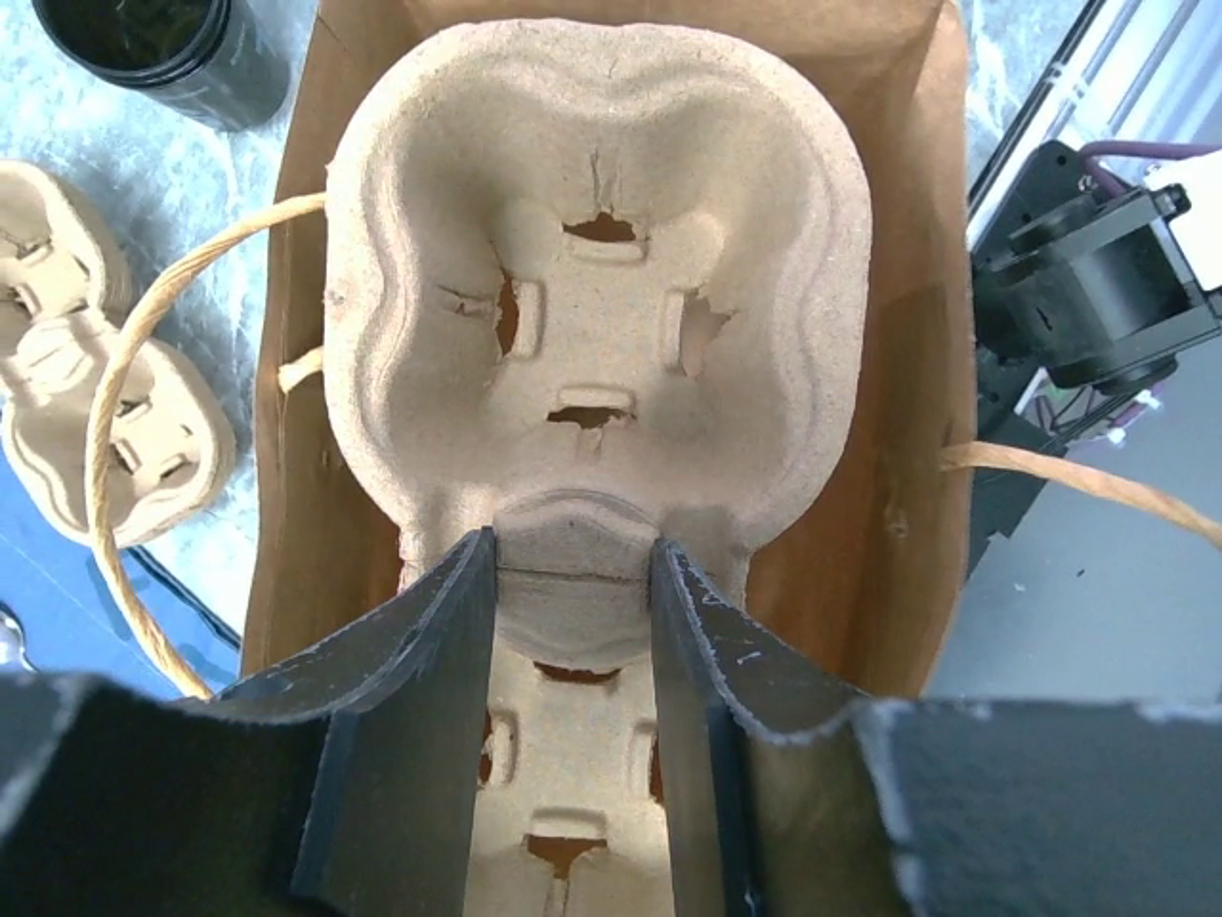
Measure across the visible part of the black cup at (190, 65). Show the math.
True size ~ 11.2 cm
Opposite edges: (83, 65), (285, 65)
Apparent size = 285 - 83 = 202 px
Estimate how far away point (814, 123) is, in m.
0.122
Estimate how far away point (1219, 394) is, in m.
0.456
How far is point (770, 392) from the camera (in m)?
0.142
